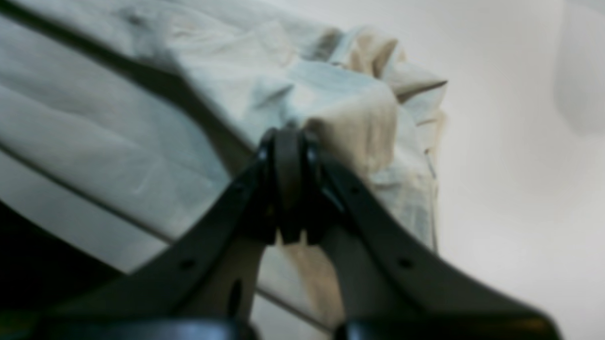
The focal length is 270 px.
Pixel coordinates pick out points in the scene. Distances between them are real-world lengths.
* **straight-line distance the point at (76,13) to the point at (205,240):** 26 cm.
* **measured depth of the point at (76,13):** 21 cm.
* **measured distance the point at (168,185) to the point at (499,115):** 28 cm.
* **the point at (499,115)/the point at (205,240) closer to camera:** The point at (205,240).
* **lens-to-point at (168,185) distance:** 21 cm.
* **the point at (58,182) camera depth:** 20 cm.
